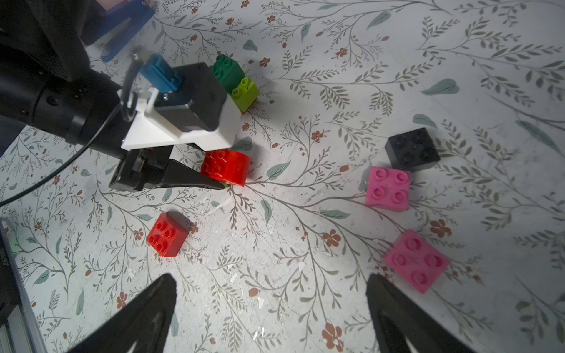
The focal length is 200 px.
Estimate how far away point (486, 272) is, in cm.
15.2
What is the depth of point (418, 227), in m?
0.17
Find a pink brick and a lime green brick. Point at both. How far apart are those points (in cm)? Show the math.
Pink brick: at (415, 259), depth ≈ 15.2 cm
Lime green brick: at (246, 93), depth ≈ 23.5 cm
Gap across the image ≈ 20.6 cm
Depth gap = 23.5 - 15.2 = 8.3 cm
Distance = √(gap across the image² + depth gap²) = √(20.6² + 8.3²) = 22.2 cm
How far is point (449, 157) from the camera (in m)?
0.18
